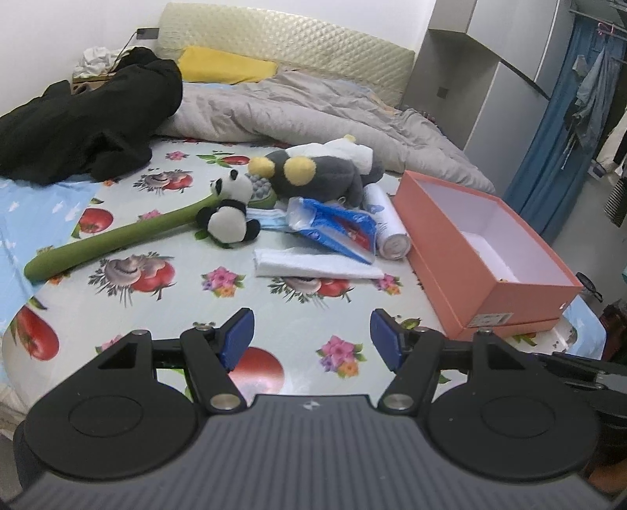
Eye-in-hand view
Q1. Depth reading at the padded headboard seen at (294, 43)?
(1) 10.50 meters (2) 5.67 meters (3) 3.06 meters (4) 1.65 meters
A1. (4) 1.65 meters

Q2. Depth reading at the small panda plush seen at (231, 214)?
(1) 0.20 meters (2) 0.42 meters
A2. (2) 0.42 meters

Q3. Depth reading at the fruit-and-flower bedsheet seen at (184, 310)?
(1) 1.85 meters (2) 0.32 meters (3) 1.03 meters (4) 0.58 meters
A3. (2) 0.32 meters

Q4. Depth reading at the orange box seen at (521, 302)?
(1) 0.35 meters (2) 0.24 meters
A4. (1) 0.35 meters

Q5. Depth reading at the white cylinder seen at (386, 228)?
(1) 0.51 meters (2) 0.05 meters (3) 0.11 meters (4) 0.23 meters
A5. (1) 0.51 meters

